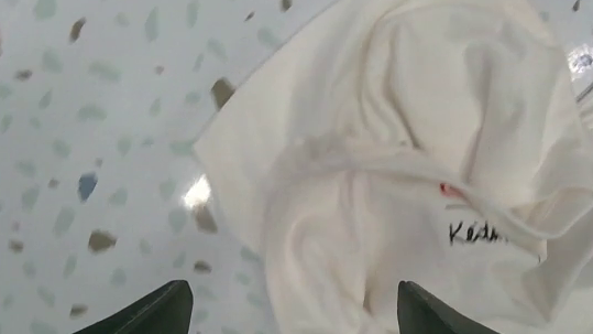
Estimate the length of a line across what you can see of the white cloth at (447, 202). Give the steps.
Physical size ~ 23.4 cm
Endpoints: (271, 297), (586, 128)
Size in pixels = sqrt((586 - 271)**2 + (297 - 128)**2) = 357 px
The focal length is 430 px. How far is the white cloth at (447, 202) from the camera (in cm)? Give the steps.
Distance from the camera = focal length * physical size / size in pixels = 430 * 23.4 / 357 = 28.2 cm
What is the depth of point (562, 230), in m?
0.23
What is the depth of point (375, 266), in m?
0.30
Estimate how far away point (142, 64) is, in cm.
26.4
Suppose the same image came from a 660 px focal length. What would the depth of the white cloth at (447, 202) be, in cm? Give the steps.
Distance from the camera = focal length * physical size / size in pixels = 660 * 23.4 / 357 = 43.3 cm
